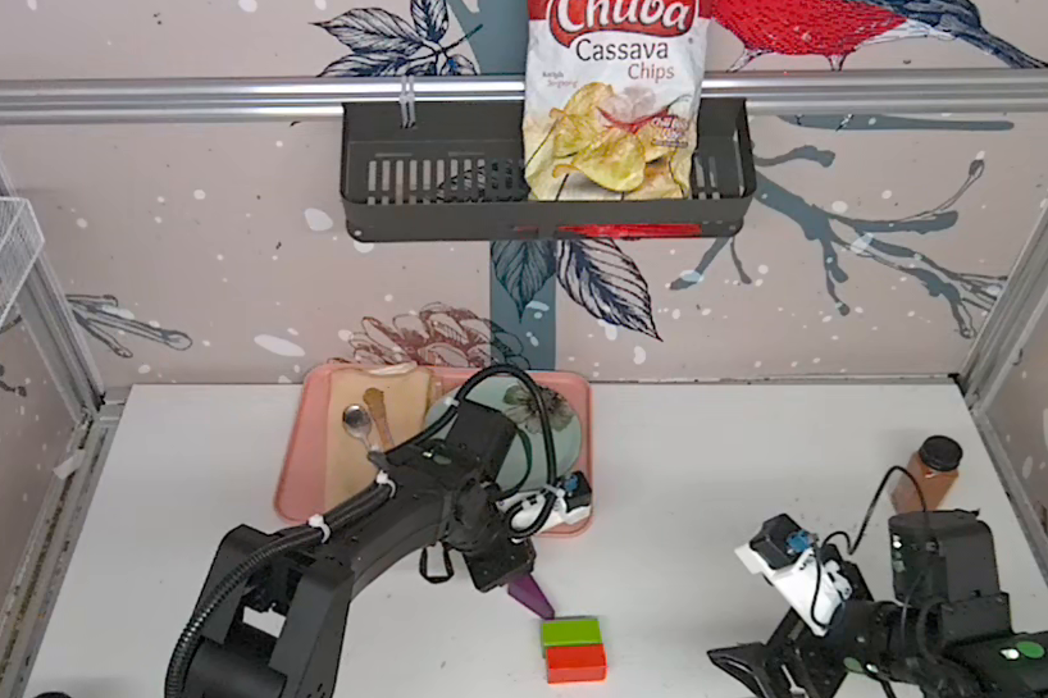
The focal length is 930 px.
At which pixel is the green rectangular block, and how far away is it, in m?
(554, 632), 0.983 m
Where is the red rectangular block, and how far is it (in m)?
(583, 664), 0.949 m
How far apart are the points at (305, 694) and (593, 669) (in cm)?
42.4
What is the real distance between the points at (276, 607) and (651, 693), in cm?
46.4
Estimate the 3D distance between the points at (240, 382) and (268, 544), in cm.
69.7
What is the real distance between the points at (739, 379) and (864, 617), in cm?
62.0
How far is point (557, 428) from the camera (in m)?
1.164
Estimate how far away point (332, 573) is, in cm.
60.1
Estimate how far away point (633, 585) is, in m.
1.040
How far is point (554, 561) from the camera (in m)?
1.054
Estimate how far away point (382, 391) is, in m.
1.220
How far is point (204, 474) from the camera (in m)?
1.155
